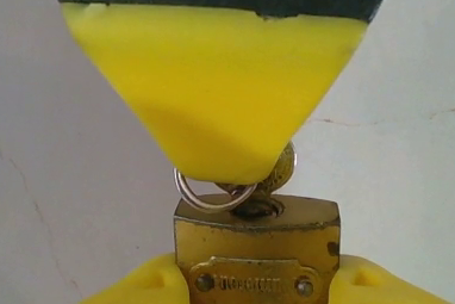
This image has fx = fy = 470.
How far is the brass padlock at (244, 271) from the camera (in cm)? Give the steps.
True size ≈ 2.7 cm
Edge pixels: (182, 271), (336, 271)
Apparent size = 336 − 182 = 154 px
Depth = focal length × true size ÷ apparent size = 470 × 2.7 ÷ 154 = 8.2 cm
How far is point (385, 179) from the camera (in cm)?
20.9
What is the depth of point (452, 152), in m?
0.198
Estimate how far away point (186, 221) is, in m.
0.082
